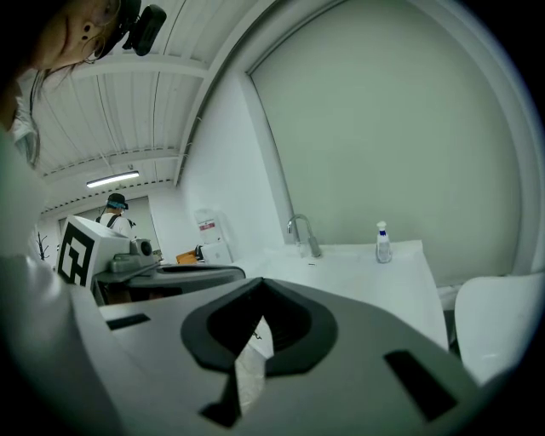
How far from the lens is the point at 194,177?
201.9 centimetres

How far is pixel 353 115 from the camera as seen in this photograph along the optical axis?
0.51 m

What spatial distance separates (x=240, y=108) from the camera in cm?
88.7

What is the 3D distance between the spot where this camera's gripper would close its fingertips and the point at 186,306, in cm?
6.4

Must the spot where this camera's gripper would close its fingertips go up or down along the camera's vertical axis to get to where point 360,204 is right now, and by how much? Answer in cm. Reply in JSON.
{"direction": "up", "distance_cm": 12.4}

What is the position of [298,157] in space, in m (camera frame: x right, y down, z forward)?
(0.204, -0.416, 0.818)

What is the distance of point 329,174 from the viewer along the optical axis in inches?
27.55

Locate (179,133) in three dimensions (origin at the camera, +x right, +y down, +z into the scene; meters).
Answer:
(-1.577, -1.495, 1.753)

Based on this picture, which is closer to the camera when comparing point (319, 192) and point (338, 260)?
point (338, 260)

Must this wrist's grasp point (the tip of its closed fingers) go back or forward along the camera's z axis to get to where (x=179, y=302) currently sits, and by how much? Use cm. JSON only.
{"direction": "back", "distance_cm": 4.8}

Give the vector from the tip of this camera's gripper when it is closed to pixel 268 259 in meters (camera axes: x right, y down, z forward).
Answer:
(0.007, 0.223, 0.722)

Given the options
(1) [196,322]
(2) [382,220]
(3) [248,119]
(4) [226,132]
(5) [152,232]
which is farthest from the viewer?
(5) [152,232]

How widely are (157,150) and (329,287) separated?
10.527 feet

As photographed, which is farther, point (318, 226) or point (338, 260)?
point (318, 226)

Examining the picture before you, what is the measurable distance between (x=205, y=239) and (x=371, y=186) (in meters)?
1.70

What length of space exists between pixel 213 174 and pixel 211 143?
37.9cm

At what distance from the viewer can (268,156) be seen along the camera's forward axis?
89.5cm

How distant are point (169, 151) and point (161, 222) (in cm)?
208.8

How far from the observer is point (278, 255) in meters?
0.83

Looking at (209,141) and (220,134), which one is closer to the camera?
(220,134)

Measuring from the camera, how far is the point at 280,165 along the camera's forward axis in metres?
0.94

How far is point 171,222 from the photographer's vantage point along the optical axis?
322.3 centimetres

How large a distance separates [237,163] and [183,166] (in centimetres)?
237.8

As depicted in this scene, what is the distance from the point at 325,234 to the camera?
2.656 feet

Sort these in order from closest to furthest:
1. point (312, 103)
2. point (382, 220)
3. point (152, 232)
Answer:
point (382, 220) < point (312, 103) < point (152, 232)

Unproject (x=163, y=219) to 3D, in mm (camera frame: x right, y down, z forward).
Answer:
(-3011, 43, 3101)

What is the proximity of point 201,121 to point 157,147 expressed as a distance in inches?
48.69
